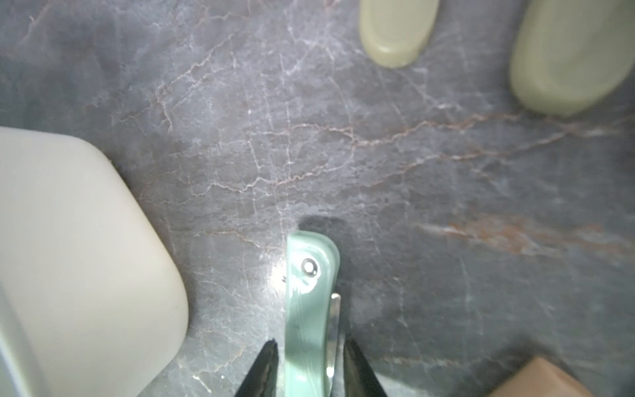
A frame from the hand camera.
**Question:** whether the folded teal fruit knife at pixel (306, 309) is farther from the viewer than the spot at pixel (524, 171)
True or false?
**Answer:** True.

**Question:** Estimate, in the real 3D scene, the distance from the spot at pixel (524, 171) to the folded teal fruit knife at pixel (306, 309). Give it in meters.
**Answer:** 0.085 m.

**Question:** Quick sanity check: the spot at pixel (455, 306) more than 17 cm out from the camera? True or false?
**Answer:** False.

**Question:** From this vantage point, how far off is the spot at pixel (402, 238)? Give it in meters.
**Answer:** 0.083 m.

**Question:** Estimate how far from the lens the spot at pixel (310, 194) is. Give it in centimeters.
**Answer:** 9.4 cm.

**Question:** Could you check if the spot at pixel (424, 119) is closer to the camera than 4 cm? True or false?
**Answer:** False.

